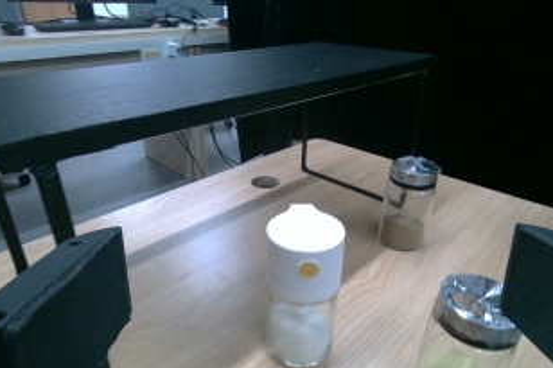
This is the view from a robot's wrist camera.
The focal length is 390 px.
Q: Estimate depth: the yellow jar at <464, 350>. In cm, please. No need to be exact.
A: About 27cm from the camera.
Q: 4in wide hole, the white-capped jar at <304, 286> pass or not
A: Yes
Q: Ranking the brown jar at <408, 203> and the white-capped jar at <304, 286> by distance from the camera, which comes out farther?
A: The brown jar is the more distant one.
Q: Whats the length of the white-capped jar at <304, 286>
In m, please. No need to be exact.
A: It comes to about 0.14m.
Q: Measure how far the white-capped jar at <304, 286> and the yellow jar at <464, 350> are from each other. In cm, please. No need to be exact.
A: Roughly 12cm in a straight line.
